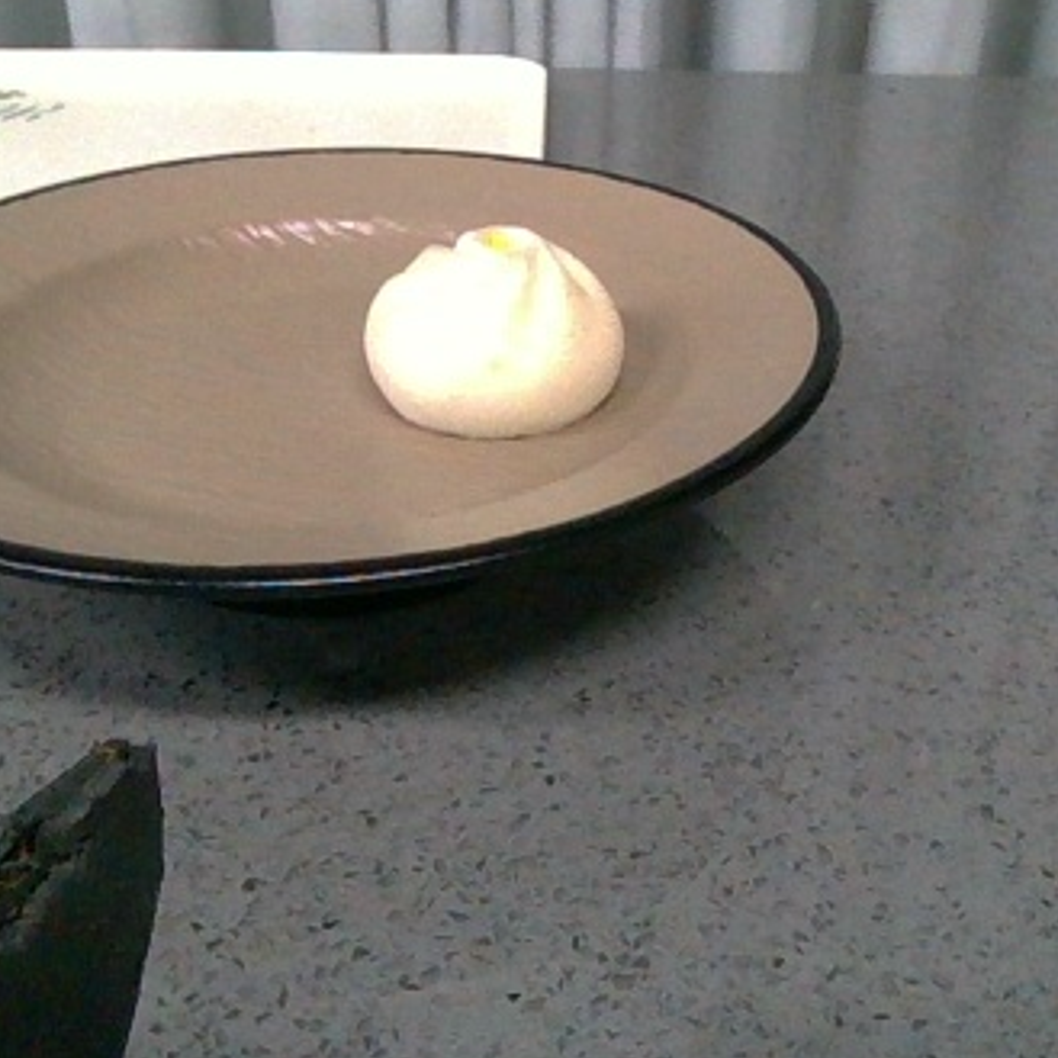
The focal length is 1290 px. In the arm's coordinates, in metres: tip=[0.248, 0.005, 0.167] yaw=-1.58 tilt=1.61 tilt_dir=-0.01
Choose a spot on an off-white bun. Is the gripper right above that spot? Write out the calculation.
Off-white bun: at (493, 336)
Going straight down, the gripper lands: below the image
Error right in the image: about -0.022 m
Error up in the image: about 0.174 m
Image right, in the arm's axes = (cos(yaw), sin(yaw)) = (cos(-1.58), sin(-1.58)) = (-0.009, -1.000)
Image up, in the arm's axes = (-sin(yaw), cos(yaw)) = (1.000, -0.009)
Move = error right * image right + error up * image up = -0.022 * (-0.009, -1.000) + 0.174 * (1.000, -0.009) = (0.174, 0.020) m
Target = tip + move = (0.248, 0.005) + (0.174, 0.020) = (0.422, 0.025) m
Distance to move = sqrt(0.174^2 + 0.020^2) = 0.175 m
Lined up (within 0.02 m)? 0.175 >= 0.02, so no
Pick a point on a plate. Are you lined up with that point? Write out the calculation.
Plate: at (101, 381)
Going straight down, the gripper lands: below the image
Error right in the image: about -0.115 m
Error up in the image: about 0.198 m
Image right, in the arm's axes = (cos(yaw), sin(yaw)) = (cos(-1.58), sin(-1.58)) = (-0.009, -1.000)
Image up, in the arm's axes = (-sin(yaw), cos(yaw)) = (1.000, -0.009)
Move = error right * image right + error up * image up = -0.115 * (-0.009, -1.000) + 0.198 * (1.000, -0.009) = (0.199, 0.113) m
Target = tip + move = (0.248, 0.005) + (0.199, 0.113) = (0.447, 0.118) m
Distance to move = sqrt(0.199^2 + 0.113^2) = 0.229 m
Lined up (within 0.02 m)? 0.229 >= 0.02, so no
